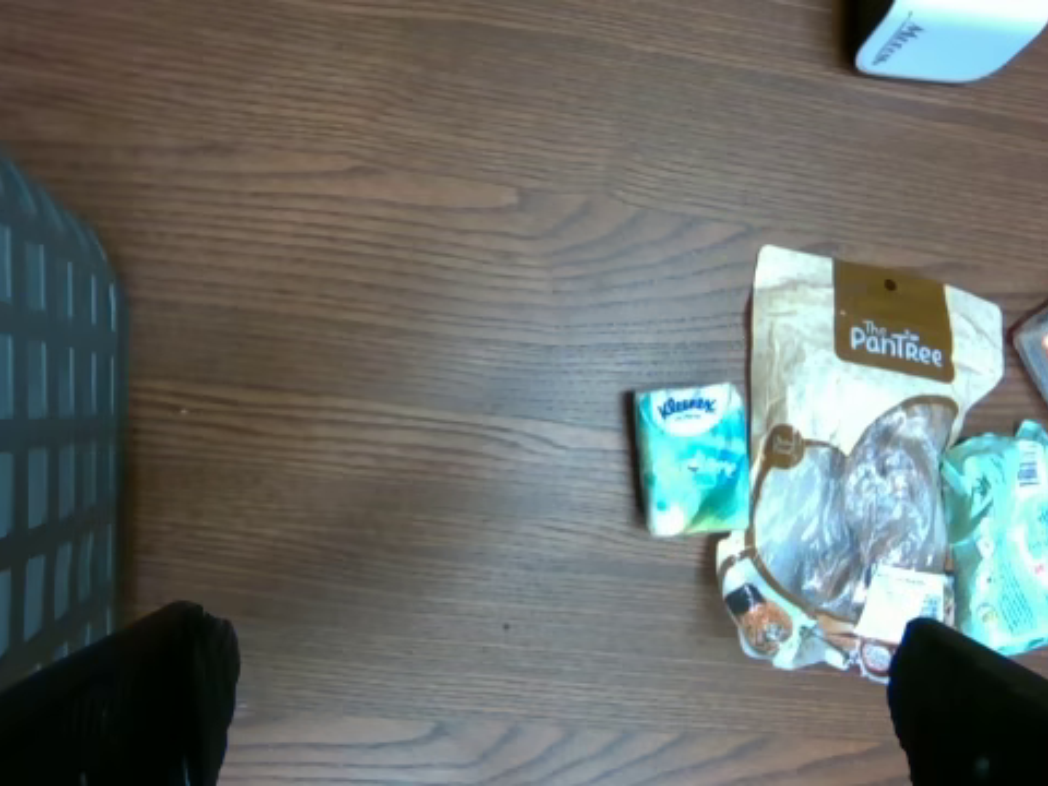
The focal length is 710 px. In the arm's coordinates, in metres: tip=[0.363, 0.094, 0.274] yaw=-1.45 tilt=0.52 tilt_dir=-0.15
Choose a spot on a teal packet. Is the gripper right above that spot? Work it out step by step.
Teal packet: pixel (1020, 612)
Spot straight below the gripper: (471, 482)
Error right in the picture ≈ 0.300 m
Error up in the picture ≈ -0.070 m
Picture right, in the arm's axes = (cos(yaw), sin(yaw)) = (cos(-1.45), sin(-1.45)) = (0.121, -0.993)
Picture up, in the arm's axes = (-sin(yaw), cos(yaw)) = (0.993, 0.121)
Move = error right × picture right + error up × picture up = 0.300 × (0.121, -0.993) + (-0.070) × (0.993, 0.121) = (-0.033, -0.306) m
Target = tip + move = (0.363, 0.094) + (-0.033, -0.306) = (0.330, -0.212) m
Distance to move = √((-0.033)² + (-0.306)²) = 0.308 m
Lined up (within 0.02 m)? 0.308 ≥ 0.02, so no
